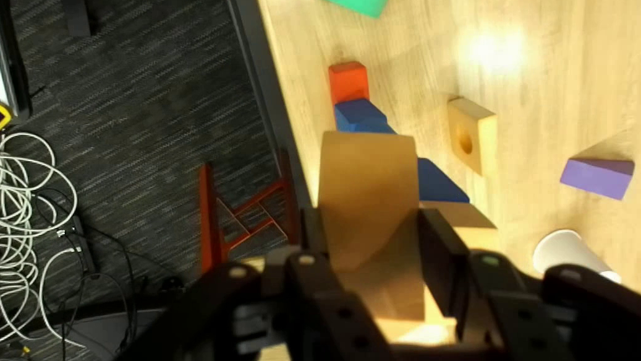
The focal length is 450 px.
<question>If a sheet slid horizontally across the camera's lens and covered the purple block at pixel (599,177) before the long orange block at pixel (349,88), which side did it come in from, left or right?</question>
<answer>right</answer>
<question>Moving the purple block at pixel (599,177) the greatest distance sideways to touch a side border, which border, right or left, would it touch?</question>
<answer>left</answer>
